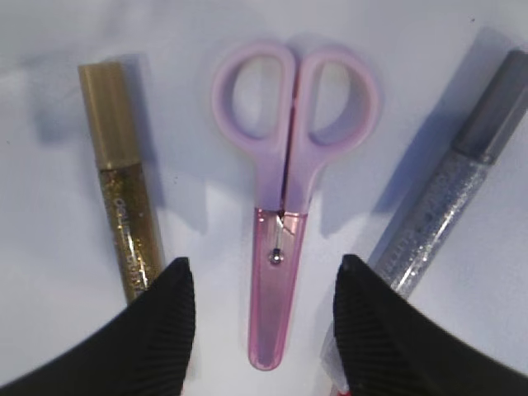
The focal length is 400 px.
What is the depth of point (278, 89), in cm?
13.2
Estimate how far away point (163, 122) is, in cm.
13.8
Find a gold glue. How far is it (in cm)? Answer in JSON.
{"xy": [124, 207], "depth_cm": 13.6}
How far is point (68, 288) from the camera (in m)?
0.162
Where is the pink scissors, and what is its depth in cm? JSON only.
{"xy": [285, 190], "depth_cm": 14.1}
